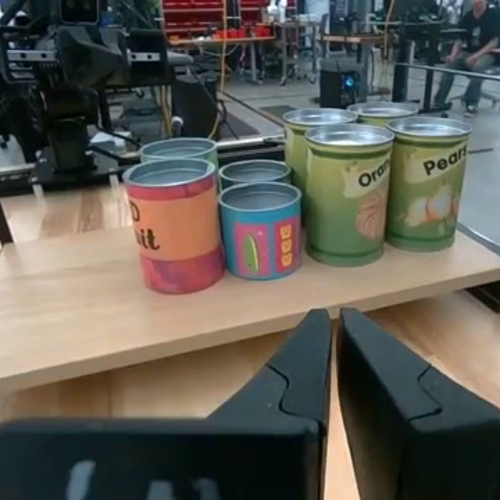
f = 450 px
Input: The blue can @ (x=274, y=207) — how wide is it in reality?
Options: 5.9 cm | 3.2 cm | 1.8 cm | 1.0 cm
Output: 5.9 cm
